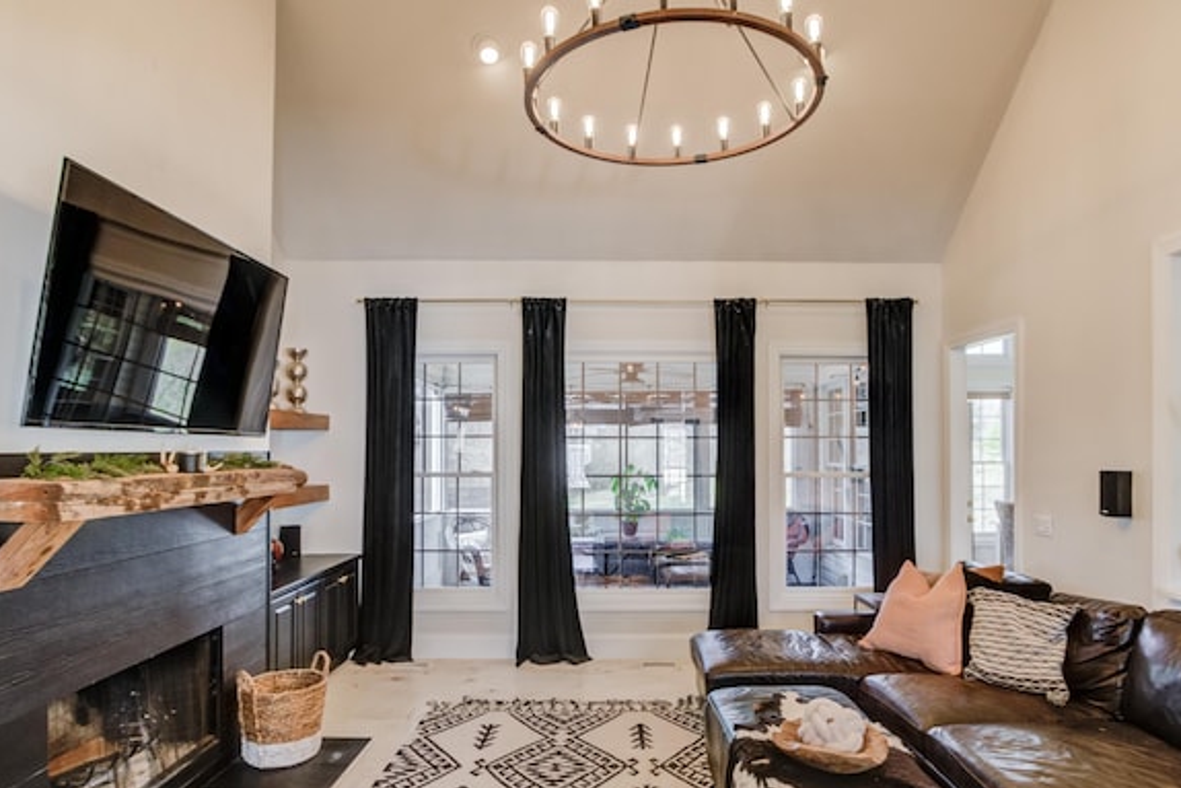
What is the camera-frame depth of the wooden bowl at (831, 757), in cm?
217.6
